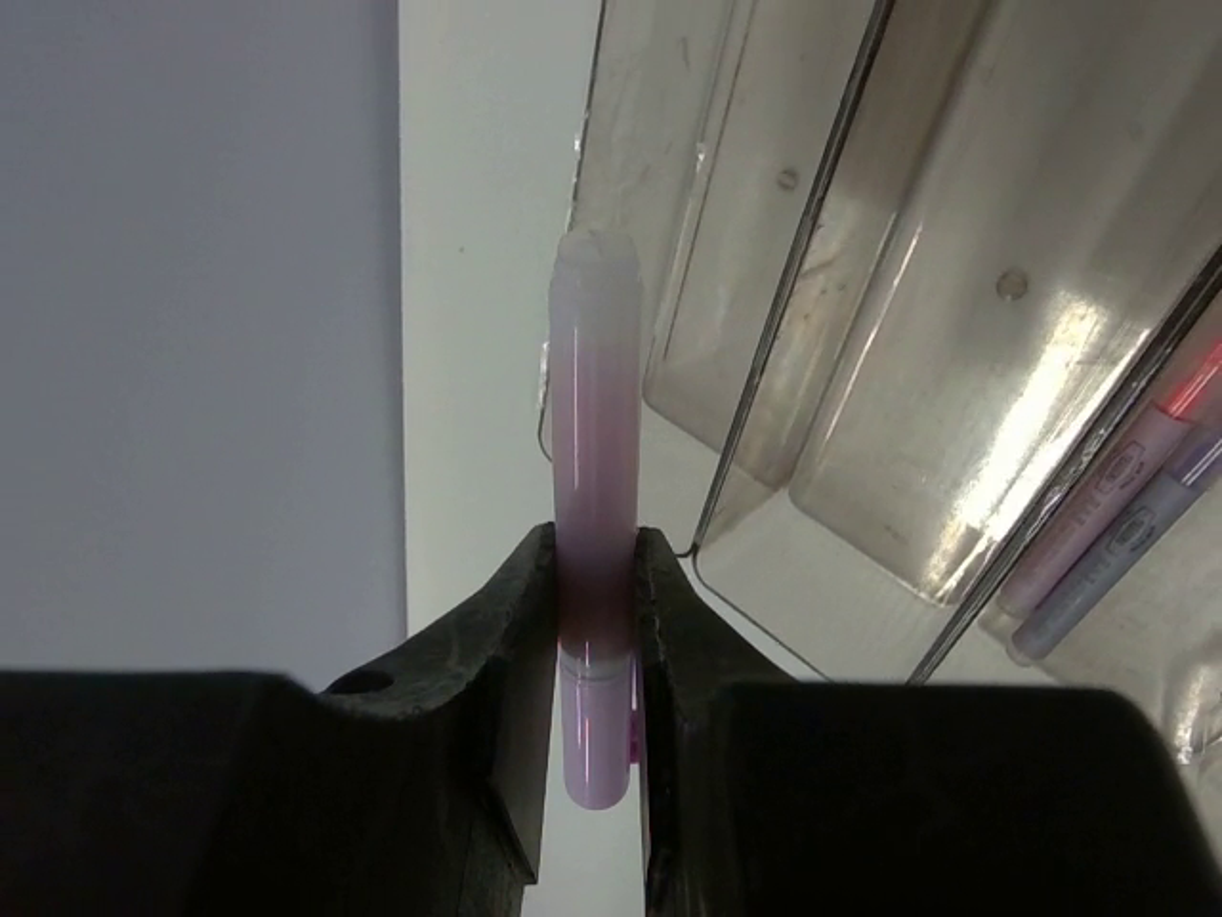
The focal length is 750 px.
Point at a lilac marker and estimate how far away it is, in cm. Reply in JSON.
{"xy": [596, 277], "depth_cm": 11.7}
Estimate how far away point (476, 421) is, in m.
0.42
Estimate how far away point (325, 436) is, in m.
0.44
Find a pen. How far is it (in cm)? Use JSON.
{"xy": [1194, 467], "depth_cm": 19.0}
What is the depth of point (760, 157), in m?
0.25
